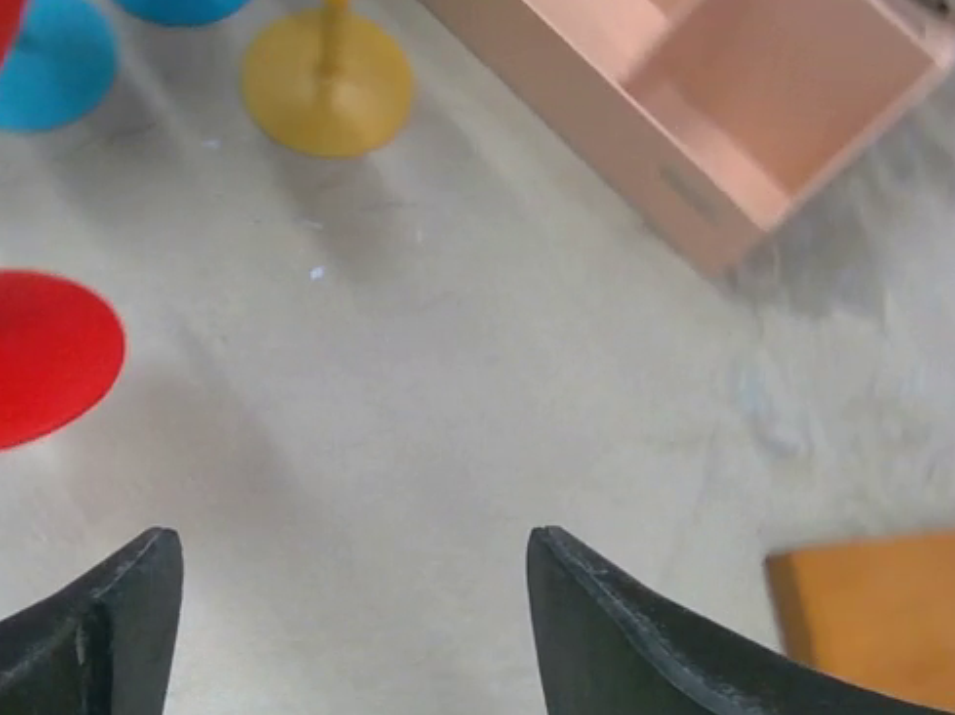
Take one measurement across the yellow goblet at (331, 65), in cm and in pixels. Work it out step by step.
Real size ~ 7.2 cm
Edges: (243, 65), (409, 65)
Apparent size = 409 - 243 = 166 px
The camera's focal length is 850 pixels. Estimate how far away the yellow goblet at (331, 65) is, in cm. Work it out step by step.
Depth = focal length * real size / apparent size = 850 * 7.2 / 166 = 36.9 cm
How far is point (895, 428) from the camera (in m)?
0.353
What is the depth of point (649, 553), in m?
0.324
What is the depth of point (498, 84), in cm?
37.7
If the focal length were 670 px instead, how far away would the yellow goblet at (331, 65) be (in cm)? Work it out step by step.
Depth = focal length * real size / apparent size = 670 * 7.2 / 166 = 29.1 cm
